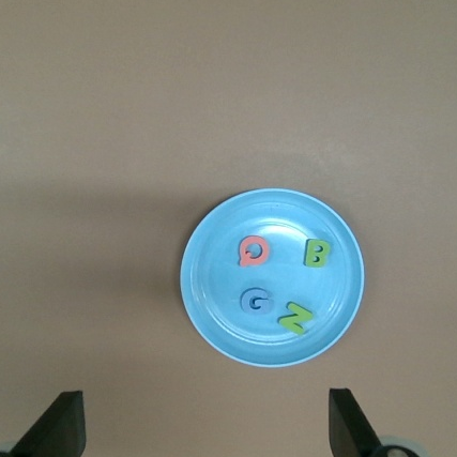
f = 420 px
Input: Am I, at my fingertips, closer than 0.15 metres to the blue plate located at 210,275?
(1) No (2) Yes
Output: 1
